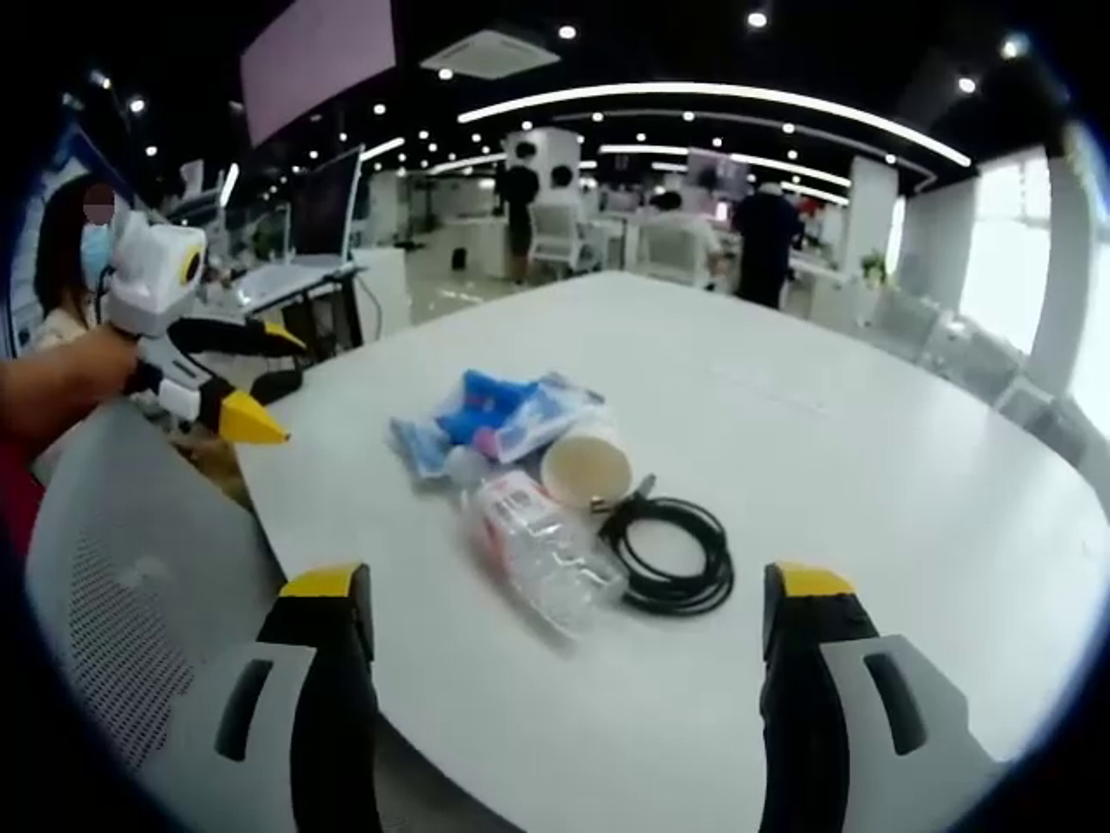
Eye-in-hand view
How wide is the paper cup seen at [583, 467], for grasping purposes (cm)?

Roughly 6.9 cm

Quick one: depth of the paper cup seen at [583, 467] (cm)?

Roughly 28.8 cm

